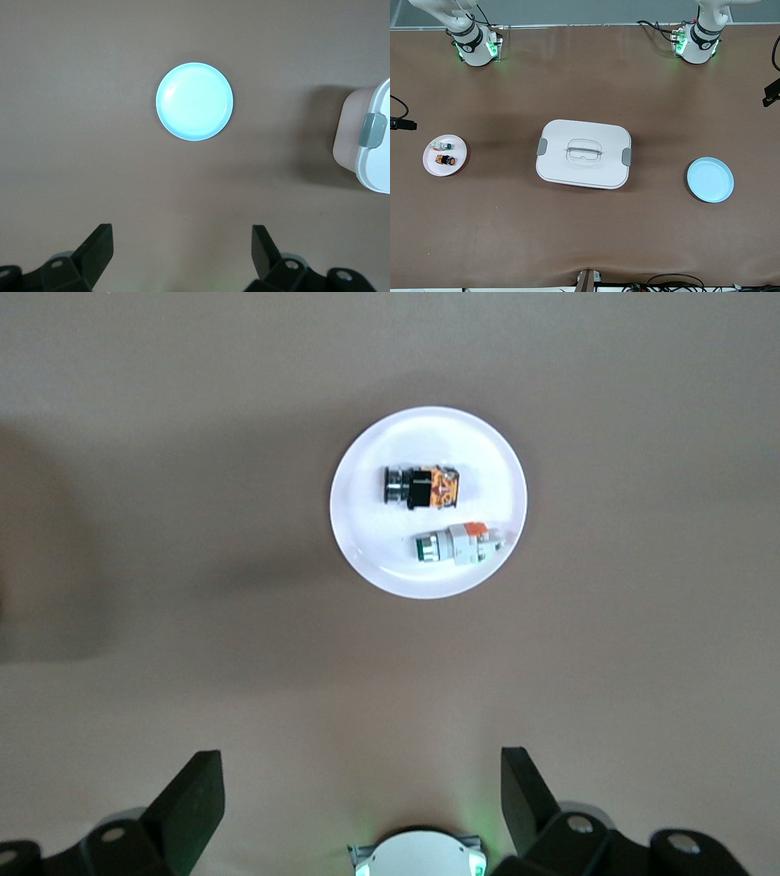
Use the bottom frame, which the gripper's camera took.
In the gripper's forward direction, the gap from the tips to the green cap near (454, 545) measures 28.7 cm.
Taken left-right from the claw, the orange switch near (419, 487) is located 3.7 cm to the right.
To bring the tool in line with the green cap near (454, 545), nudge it right.
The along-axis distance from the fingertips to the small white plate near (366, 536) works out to 31.6 cm.
